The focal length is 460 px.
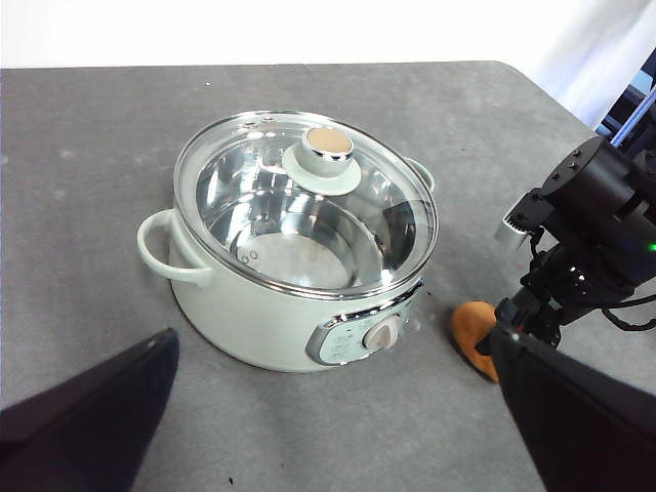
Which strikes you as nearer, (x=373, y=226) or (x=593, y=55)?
(x=373, y=226)

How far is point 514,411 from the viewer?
12.1 cm

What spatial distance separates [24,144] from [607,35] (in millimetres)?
1360

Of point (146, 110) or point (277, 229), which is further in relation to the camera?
point (146, 110)

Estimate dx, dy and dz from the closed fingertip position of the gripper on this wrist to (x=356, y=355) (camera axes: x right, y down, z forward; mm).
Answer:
(18, 68, 274)

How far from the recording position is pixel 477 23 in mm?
1003

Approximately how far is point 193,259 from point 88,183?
27.1cm

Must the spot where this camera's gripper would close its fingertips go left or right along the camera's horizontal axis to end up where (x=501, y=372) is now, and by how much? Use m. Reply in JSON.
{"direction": "right", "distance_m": 0.045}

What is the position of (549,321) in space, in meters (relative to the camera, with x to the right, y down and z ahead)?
(0.196, 0.068, 0.427)

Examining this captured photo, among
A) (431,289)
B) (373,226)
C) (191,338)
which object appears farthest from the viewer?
(431,289)

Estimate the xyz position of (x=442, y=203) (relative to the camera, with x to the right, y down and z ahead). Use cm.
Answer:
(15.7, -6.4, 68.6)

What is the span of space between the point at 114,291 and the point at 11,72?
1.369ft

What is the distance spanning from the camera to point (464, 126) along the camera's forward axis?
855 millimetres

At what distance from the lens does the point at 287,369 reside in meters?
0.416

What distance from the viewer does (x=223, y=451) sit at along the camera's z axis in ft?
1.278

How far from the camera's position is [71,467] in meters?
0.086

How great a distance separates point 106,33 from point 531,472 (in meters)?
0.781

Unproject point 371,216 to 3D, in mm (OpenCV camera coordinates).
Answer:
(40, -34, 518)

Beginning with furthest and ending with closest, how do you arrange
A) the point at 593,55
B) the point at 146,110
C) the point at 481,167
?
the point at 593,55 → the point at 481,167 → the point at 146,110

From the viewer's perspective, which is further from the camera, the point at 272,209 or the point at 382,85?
the point at 382,85

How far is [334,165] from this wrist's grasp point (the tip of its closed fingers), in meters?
0.256

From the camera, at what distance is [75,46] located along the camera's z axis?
2.233 ft

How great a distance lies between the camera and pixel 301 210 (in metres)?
0.528

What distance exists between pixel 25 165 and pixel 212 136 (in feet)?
0.875

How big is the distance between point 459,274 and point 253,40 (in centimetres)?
53.5

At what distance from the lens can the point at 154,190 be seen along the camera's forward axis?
0.567 metres

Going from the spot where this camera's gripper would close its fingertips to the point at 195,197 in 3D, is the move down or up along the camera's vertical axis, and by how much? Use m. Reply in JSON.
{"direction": "up", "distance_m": 0.068}
